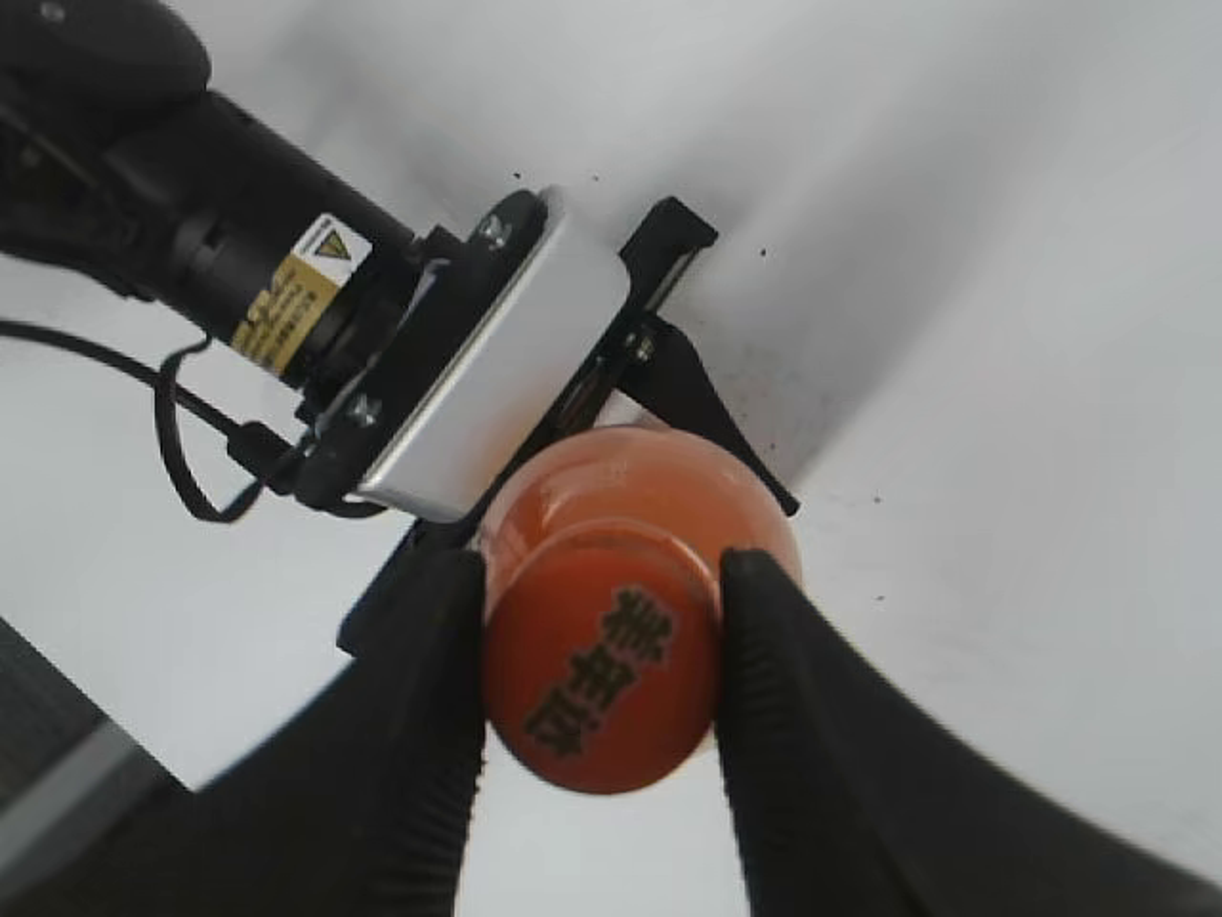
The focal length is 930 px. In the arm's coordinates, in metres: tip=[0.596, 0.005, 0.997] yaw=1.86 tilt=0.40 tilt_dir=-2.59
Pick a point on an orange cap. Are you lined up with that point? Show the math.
Orange cap: at (606, 669)
Going straight down, the gripper lands at: (606, 621)
Error right in the image ≈ 0.002 m
Error up in the image ≈ -0.002 m
Image right, in the arm's axes = (cos(yaw), sin(yaw)) = (cos(1.86), sin(1.86)) = (-0.285, 0.958)
Image up, in the arm's axes = (-sin(yaw), cos(yaw)) = (-0.958, -0.285)
Move = error right * image right + error up * image up = 0.002 * (-0.285, 0.958) + (-0.002) * (-0.958, -0.285) = (0.001, 0.002) m
Target = tip + move = (0.596, 0.005) + (0.001, 0.002) = (0.597, 0.007) m
Distance to move = sqrt(0.001^2 + 0.002^2) = 0.002 m
Lined up (within 0.02 m)? 0.002 < 0.02, so yes
